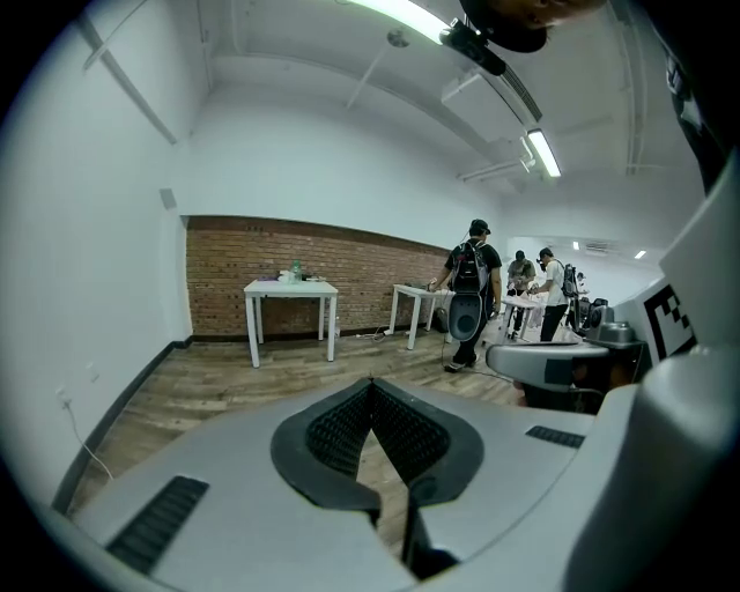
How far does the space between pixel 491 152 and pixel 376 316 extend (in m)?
3.220

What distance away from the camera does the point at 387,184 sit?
6.592 feet

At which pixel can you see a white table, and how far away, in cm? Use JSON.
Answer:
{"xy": [289, 290], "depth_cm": 137.6}

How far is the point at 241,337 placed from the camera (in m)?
1.738

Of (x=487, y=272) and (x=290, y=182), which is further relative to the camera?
(x=290, y=182)

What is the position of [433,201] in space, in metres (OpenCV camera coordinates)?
(1.017, -1.399, 2.357)

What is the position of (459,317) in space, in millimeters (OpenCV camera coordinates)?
(839, 207, 1441)

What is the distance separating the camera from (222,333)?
5.409 ft

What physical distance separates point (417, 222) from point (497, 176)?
2215mm

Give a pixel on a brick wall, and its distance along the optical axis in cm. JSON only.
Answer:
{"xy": [256, 249], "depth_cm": 167.3}

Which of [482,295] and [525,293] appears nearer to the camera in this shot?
[482,295]

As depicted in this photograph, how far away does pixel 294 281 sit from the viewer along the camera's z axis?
160.5 cm

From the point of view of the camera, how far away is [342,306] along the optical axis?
2.215 metres

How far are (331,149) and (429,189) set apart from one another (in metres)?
1.496

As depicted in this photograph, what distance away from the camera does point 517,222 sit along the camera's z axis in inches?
116.78

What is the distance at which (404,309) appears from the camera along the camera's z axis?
2607mm

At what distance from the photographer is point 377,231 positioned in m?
2.084

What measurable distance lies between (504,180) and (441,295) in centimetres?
302.3

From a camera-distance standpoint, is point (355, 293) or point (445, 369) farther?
point (355, 293)
